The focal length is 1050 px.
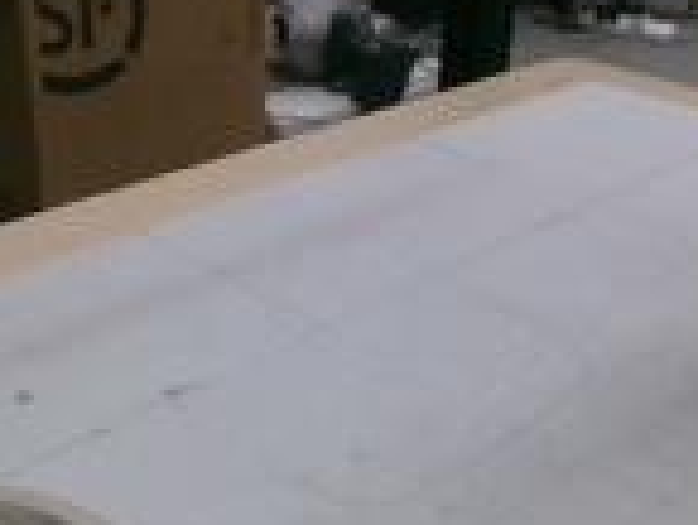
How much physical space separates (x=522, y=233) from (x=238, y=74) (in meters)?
1.516

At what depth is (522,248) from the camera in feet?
1.725

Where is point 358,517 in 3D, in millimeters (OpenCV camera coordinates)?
(3, 82, 330)

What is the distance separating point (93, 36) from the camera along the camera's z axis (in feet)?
5.693

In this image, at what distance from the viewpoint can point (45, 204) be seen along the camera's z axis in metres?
1.762

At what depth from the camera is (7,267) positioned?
47.9cm

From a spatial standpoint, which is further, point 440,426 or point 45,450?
point 440,426

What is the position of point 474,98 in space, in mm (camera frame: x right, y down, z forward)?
(88, -114, 753)

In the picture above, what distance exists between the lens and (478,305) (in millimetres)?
466

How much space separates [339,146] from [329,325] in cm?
22.4

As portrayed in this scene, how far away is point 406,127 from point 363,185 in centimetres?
10.6

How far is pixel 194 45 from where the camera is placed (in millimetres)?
1892

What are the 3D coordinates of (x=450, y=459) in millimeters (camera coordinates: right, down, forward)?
(35, 69, 361)

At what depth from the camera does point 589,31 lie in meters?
3.535

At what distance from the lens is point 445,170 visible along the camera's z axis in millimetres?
620

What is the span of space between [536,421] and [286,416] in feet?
0.305

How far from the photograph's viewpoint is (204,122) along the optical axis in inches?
77.41

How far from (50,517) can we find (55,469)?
2.9cm

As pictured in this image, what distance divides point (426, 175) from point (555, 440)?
26.2cm
